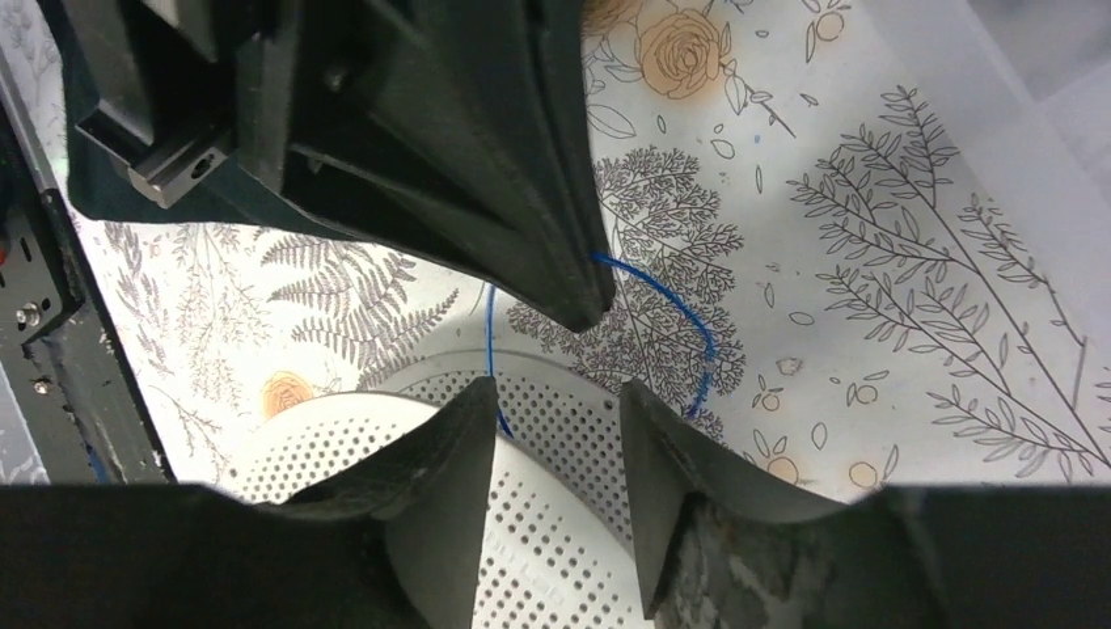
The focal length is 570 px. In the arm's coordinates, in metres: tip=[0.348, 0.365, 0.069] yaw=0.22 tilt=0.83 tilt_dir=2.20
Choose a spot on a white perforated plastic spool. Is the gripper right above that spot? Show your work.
White perforated plastic spool: pixel (557, 570)
Where the gripper would land: (627, 350)
Error right in the image ≈ 0.000 m
Error up in the image ≈ -0.048 m
Image right, in the arm's axes = (cos(yaw), sin(yaw)) = (cos(0.22), sin(0.22)) = (0.976, 0.218)
Image up, in the arm's axes = (-sin(yaw), cos(yaw)) = (-0.218, 0.976)
Move = error right · image right + error up · image up = 0.000 · (0.976, 0.218) + (-0.048) · (-0.218, 0.976) = (0.010, -0.047) m
Target = tip + move = (0.348, 0.365) + (0.010, -0.047) = (0.358, 0.318) m
Length of the move = √(0.010² + (-0.047)²) = 0.048 m
Lined up (within 0.02 m)? 0.048 ≥ 0.02, so no
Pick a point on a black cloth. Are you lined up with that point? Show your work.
Black cloth: pixel (229, 199)
Where the gripper would land: (627, 350)
Error right in the image ≈ -0.169 m
Error up in the image ≈ 0.058 m
Image right, in the arm's axes = (cos(yaw), sin(yaw)) = (cos(0.22), sin(0.22)) = (0.976, 0.218)
Image up, in the arm's axes = (-sin(yaw), cos(yaw)) = (-0.218, 0.976)
Move = error right · image right + error up · image up = -0.169 · (0.976, 0.218) + 0.058 · (-0.218, 0.976) = (-0.178, 0.020) m
Target = tip + move = (0.348, 0.365) + (-0.178, 0.020) = (0.170, 0.385) m
Length of the move = √((-0.178)² + 0.020²) = 0.179 m
Lined up (within 0.02 m)? 0.179 ≥ 0.02, so no
